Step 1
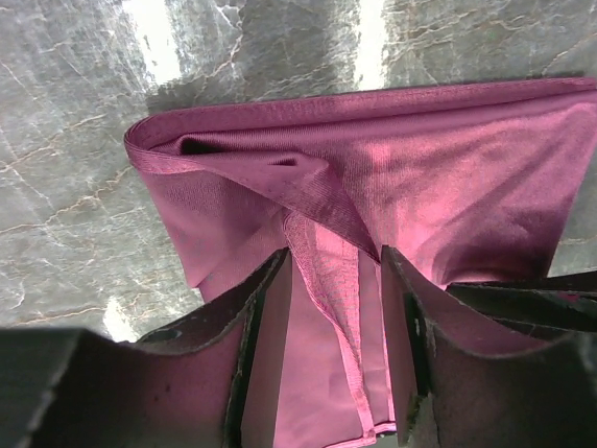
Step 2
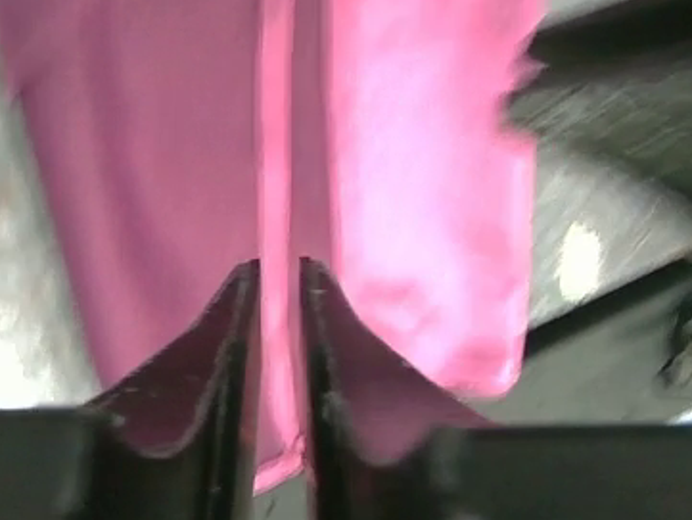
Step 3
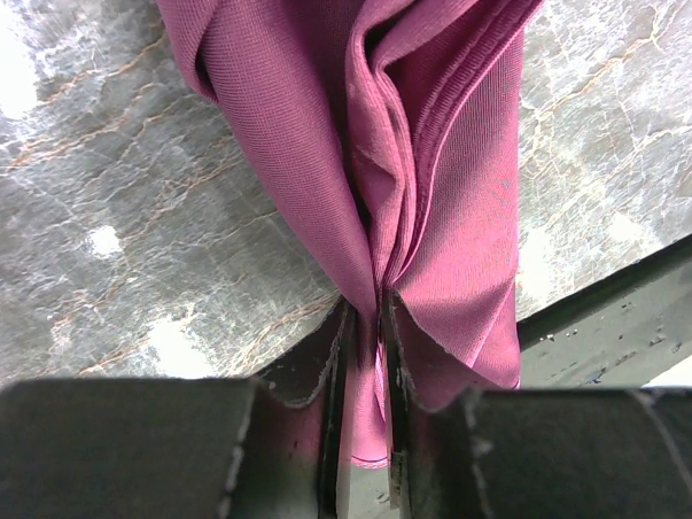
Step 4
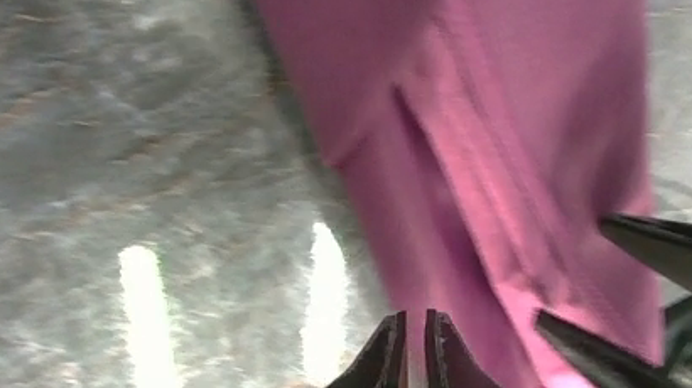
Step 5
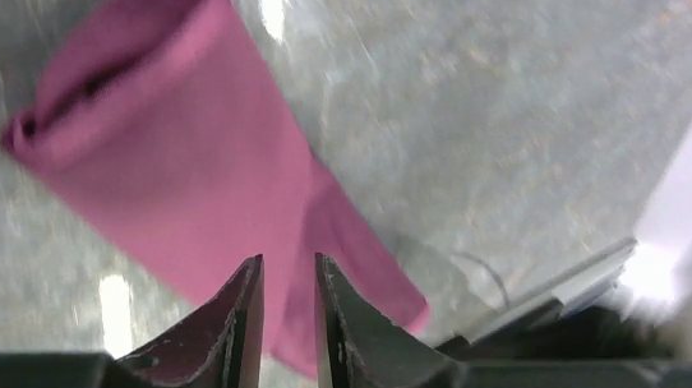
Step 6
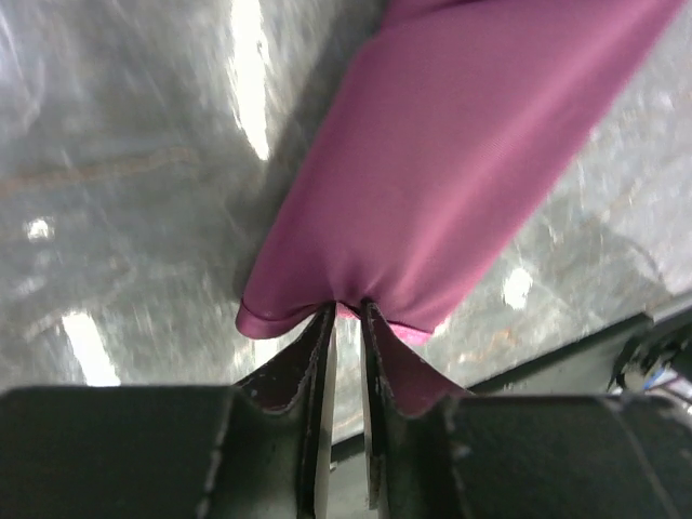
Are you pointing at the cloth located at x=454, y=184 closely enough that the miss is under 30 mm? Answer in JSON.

{"result": false}

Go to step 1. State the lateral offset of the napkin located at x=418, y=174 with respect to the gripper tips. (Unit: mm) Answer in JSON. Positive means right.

{"right_mm": 33}

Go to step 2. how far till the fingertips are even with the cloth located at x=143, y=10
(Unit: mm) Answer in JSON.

{"result_mm": 71}

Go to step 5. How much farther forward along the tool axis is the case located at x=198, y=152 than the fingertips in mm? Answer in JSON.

{"result_mm": 52}

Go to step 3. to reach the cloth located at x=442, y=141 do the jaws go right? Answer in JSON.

{"result": true}

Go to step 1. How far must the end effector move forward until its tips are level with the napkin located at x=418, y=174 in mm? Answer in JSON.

{"result_mm": 33}

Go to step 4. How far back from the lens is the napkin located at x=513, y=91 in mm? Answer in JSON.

{"result_mm": 159}

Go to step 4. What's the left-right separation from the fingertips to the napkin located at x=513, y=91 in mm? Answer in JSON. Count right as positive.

{"right_mm": 24}

